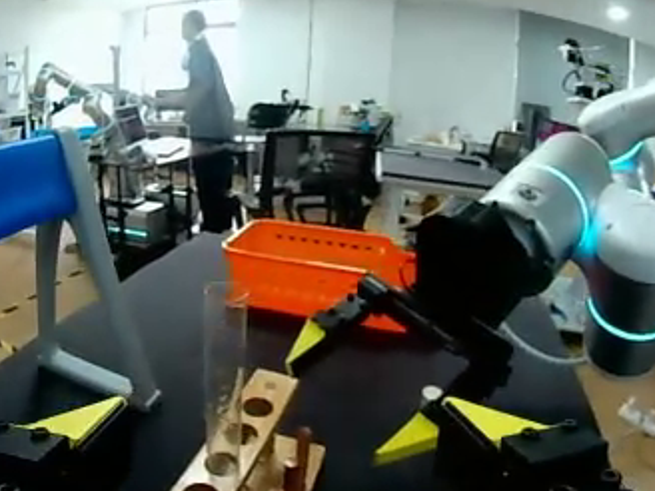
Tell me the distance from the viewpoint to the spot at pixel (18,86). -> 3662 mm
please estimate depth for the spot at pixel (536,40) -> 4449 mm
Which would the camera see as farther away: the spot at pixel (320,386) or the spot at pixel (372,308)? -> The spot at pixel (320,386)
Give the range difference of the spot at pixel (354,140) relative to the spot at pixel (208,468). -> 1361 mm
